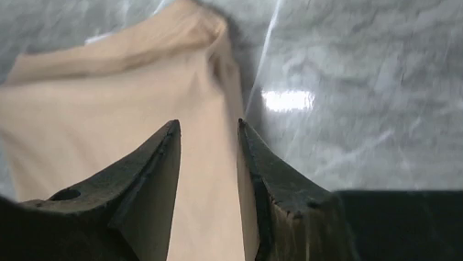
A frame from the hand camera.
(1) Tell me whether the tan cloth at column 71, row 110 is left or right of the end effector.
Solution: left
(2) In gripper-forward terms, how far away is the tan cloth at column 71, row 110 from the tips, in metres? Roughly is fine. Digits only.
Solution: 0.07
